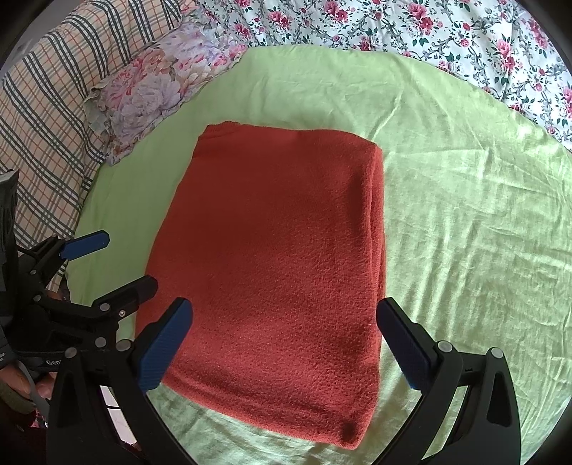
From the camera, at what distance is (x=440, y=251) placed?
0.165m

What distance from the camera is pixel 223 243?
0.185 meters

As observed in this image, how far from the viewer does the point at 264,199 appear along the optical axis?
7.58 inches

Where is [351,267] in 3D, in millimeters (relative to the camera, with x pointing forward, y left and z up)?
(143, -45, -20)

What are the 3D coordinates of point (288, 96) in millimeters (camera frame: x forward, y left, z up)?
(287, -6, 214)

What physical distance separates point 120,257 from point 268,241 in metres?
0.238

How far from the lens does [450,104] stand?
0.193m

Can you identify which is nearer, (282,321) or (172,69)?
(282,321)

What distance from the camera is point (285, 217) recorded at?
0.176 metres

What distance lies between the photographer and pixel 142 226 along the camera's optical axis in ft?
0.880

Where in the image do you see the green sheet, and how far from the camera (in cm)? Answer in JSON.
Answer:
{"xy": [465, 214], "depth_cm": 16.6}

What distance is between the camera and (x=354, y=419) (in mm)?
105

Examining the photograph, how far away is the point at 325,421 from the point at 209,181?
9.65 inches

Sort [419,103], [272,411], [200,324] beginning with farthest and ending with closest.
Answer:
[419,103] → [200,324] → [272,411]

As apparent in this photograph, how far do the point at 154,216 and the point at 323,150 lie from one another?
23.9 cm

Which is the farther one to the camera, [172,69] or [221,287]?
[172,69]

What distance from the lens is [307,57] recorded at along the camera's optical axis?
29.4 centimetres

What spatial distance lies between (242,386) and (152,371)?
3.95 inches
